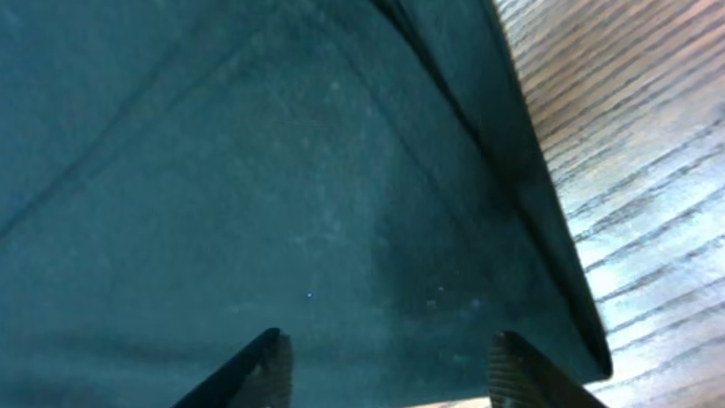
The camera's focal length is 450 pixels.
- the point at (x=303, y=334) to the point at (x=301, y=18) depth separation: 5.2 centimetres
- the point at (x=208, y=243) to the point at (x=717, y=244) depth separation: 5.3 centimetres
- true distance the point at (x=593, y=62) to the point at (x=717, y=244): 6.1 centimetres
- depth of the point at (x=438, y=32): 11.2 centimetres
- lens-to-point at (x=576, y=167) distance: 11.7 centimetres
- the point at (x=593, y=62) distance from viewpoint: 10.5 centimetres
